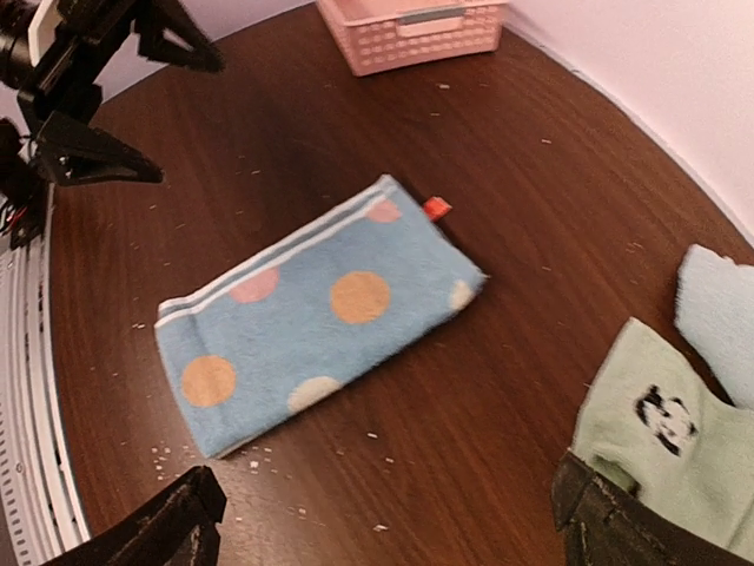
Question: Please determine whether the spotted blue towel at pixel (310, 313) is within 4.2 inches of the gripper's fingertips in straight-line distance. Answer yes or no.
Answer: no

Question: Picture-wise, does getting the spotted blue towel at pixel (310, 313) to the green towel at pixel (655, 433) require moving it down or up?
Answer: down

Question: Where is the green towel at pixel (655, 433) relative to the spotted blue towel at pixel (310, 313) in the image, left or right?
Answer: right

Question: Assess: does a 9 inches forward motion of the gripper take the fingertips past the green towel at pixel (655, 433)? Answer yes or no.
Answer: yes

